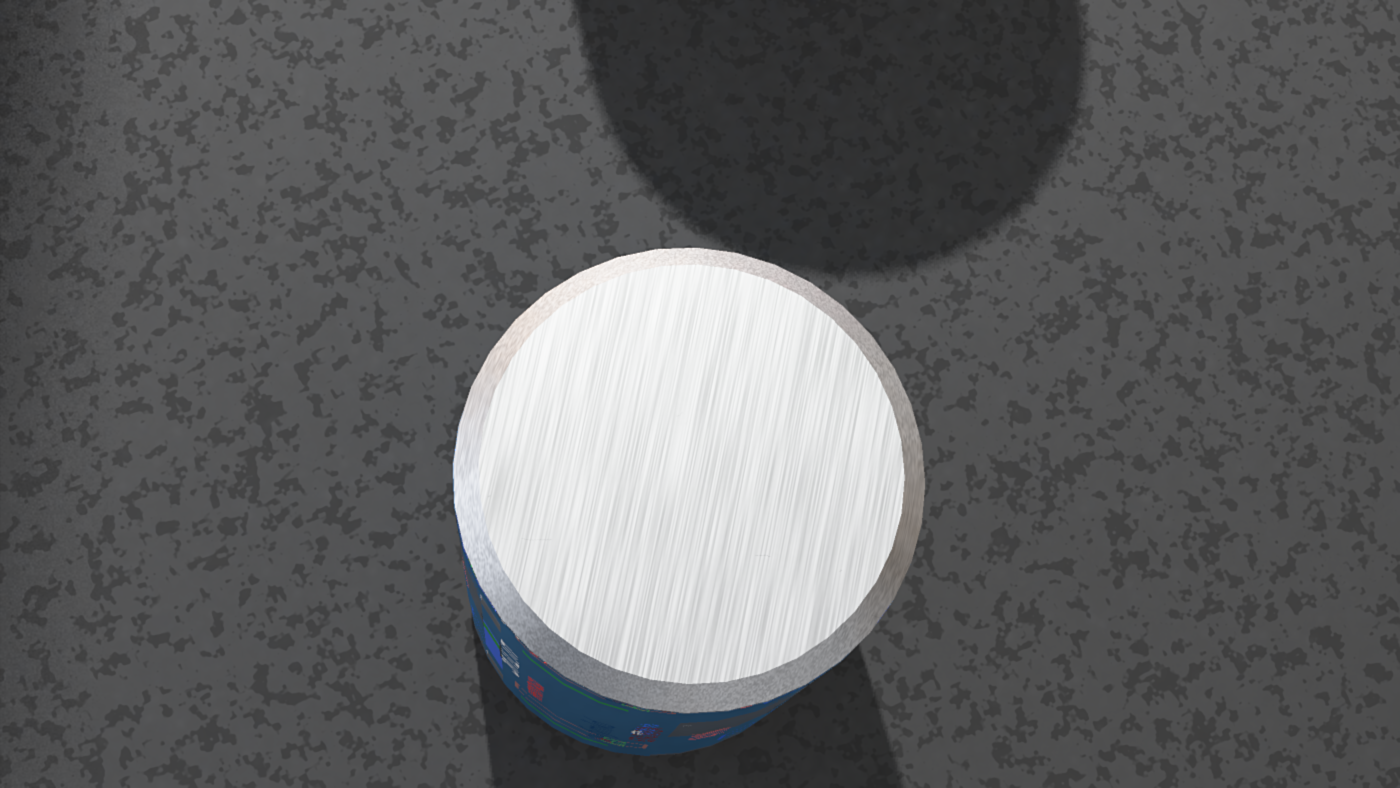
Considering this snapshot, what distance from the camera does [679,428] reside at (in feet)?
1.092

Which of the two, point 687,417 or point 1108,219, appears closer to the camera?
point 687,417

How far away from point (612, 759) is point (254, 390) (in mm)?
105

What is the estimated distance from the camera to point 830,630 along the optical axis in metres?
0.328

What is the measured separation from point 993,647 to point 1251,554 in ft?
0.194

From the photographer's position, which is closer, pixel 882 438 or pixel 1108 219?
pixel 882 438

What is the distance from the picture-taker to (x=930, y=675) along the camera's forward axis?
43.9 cm

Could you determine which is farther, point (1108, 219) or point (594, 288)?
point (1108, 219)

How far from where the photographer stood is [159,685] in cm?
42.5

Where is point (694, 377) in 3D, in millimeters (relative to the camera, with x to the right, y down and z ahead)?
(-1, -3, 335)

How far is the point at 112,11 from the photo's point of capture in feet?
1.497

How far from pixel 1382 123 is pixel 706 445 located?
218 millimetres

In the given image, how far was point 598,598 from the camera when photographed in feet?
1.069

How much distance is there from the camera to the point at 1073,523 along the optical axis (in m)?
0.448

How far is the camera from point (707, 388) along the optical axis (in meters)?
0.335

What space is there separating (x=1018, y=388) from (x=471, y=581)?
0.149 metres

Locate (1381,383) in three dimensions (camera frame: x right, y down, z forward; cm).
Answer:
(14.6, -0.2, 46.1)

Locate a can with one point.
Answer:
(681,497)
